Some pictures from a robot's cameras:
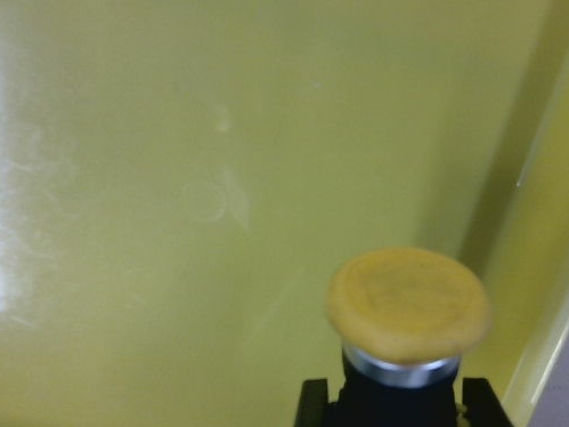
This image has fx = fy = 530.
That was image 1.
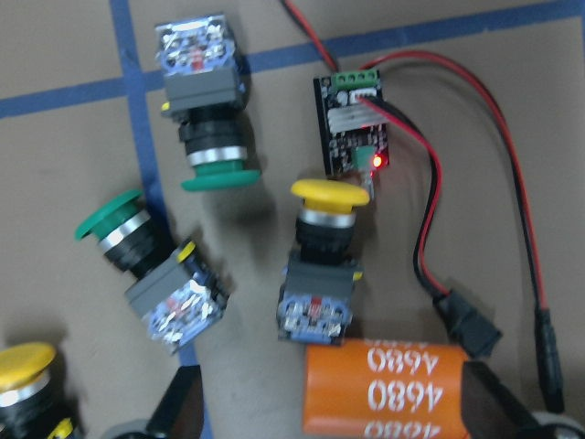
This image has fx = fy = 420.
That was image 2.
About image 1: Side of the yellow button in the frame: right.
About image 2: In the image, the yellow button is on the left.
